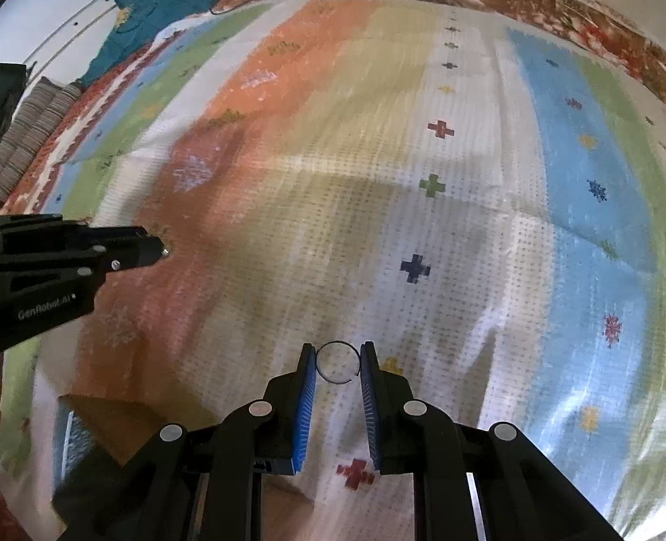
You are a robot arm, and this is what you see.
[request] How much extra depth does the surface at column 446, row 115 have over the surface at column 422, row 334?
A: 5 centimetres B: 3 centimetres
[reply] A
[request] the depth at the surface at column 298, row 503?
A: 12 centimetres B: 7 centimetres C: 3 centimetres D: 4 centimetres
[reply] A
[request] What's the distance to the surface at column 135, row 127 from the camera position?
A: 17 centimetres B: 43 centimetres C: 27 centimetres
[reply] C
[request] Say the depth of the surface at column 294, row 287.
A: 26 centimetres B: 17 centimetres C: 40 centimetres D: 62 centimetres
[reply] B
